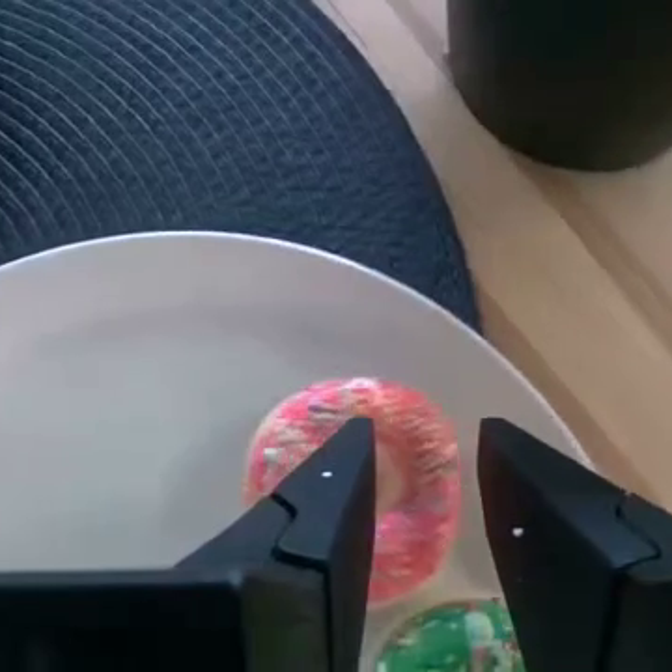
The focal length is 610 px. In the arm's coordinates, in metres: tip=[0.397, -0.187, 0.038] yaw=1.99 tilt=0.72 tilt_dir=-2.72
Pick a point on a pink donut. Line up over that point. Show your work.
Pink donut: pixel (394, 458)
Where the gripper would land: (427, 459)
Gap right in the image ≈ -0.006 m
Gap up in the image ≈ 0.001 m
Image right, in the arm's axes = (cos(yaw), sin(yaw)) = (cos(1.99), sin(1.99)) = (-0.407, 0.913)
Image up, in the arm's axes = (-sin(yaw), cos(yaw)) = (-0.913, -0.407)
Move = gap right × image right + gap up × image up = -0.006 × (-0.407, 0.913) + 0.001 × (-0.913, -0.407) = (0.002, -0.006) m
Target = tip + move = (0.397, -0.187) + (0.002, -0.006) = (0.399, -0.193) m
Distance to move = √(0.002² + (-0.006)²) = 0.006 m
Lined up already (within 0.02 m)? 0.006 < 0.02, so yes
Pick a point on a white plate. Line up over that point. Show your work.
White plate: pixel (51, 374)
Where the gripper would land: (427, 459)
Gap right in the image ≈ -0.088 m
Gap up in the image ≈ 0.022 m
Image right, in the arm's axes = (cos(yaw), sin(yaw)) = (cos(1.99), sin(1.99)) = (-0.407, 0.913)
Image up, in the arm's axes = (-sin(yaw), cos(yaw)) = (-0.913, -0.407)
Move = gap right × image right + gap up × image up = -0.088 × (-0.407, 0.913) + 0.022 × (-0.913, -0.407) = (0.016, -0.089) m
Target = tip + move = (0.397, -0.187) + (0.016, -0.089) = (0.413, -0.276) m
Distance to move = √(0.016² + (-0.089)²) = 0.090 m
Lined up already (within 0.02 m)? 0.090 ≥ 0.02, so no
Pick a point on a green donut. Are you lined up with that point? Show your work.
Green donut: pixel (443, 641)
Where the gripper would land: (427, 459)
Gap right in the image ≈ 0.003 m
Gap up in the image ≈ -0.035 m
Image right, in the arm's axes = (cos(yaw), sin(yaw)) = (cos(1.99), sin(1.99)) = (-0.407, 0.913)
Image up, in the arm's axes = (-sin(yaw), cos(yaw)) = (-0.913, -0.407)
Move = gap right × image right + gap up × image up = 0.003 × (-0.407, 0.913) + (-0.035) × (-0.913, -0.407) = (0.031, 0.017) m
Target = tip + move = (0.397, -0.187) + (0.031, 0.017) = (0.428, -0.170) m
Distance to move = √(0.031² + 0.017²) = 0.035 m
Lined up (within 0.02 m)? 0.035 ≥ 0.02, so no
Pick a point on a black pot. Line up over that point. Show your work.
Black pot: pixel (630, 75)
Where the gripper would land: (427, 459)
Gap right in the image ≈ 0.044 m
Gap up in the image ≈ 0.080 m
Image right, in the arm's axes = (cos(yaw), sin(yaw)) = (cos(1.99), sin(1.99)) = (-0.407, 0.913)
Image up, in the arm's axes = (-sin(yaw), cos(yaw)) = (-0.913, -0.407)
Move = gap right × image right + gap up × image up = 0.044 × (-0.407, 0.913) + 0.080 × (-0.913, -0.407) = (-0.091, 0.008) m
Target = tip + move = (0.397, -0.187) + (-0.091, 0.008) = (0.306, -0.179) m
Distance to move = √((-0.091)² + 0.008²) = 0.091 m
Lined up already (within 0.02 m)? 0.091 ≥ 0.02, so no
